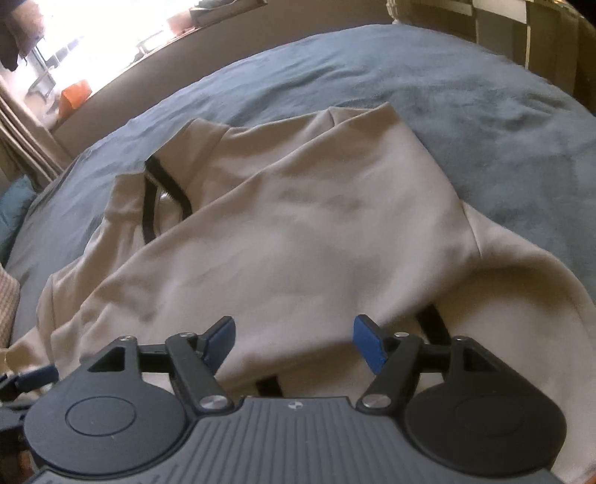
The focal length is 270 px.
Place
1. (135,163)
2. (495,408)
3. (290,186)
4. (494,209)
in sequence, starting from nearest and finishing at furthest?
(495,408) → (494,209) → (290,186) → (135,163)

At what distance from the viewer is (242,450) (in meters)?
0.045

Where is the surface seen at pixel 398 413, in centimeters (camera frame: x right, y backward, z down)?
(2.6, -5.8, 3.9)

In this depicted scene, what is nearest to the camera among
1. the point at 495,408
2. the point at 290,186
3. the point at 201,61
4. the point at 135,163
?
the point at 495,408

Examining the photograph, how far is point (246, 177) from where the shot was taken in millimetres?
269

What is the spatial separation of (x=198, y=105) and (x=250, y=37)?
97.5 centimetres

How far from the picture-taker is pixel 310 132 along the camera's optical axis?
0.905 feet

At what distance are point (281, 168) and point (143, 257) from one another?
0.521ft

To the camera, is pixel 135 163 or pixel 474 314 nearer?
pixel 474 314

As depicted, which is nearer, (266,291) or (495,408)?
(495,408)

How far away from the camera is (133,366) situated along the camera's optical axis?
0.223ft

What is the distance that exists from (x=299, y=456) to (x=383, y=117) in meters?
0.289

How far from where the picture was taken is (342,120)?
26.5cm

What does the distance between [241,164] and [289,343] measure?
0.198 meters

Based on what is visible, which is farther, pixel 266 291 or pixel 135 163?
pixel 135 163

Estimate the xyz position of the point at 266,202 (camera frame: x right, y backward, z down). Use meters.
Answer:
(-0.026, -0.241, -0.046)

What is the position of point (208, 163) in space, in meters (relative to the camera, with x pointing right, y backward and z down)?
(-0.097, -0.286, -0.102)

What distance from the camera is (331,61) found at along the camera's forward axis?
1.440ft

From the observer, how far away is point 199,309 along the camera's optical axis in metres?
0.201

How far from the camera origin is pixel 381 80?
13.51 inches

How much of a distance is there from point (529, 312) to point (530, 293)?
1.3 centimetres

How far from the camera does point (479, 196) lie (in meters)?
0.193

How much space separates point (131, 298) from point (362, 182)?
0.765 feet
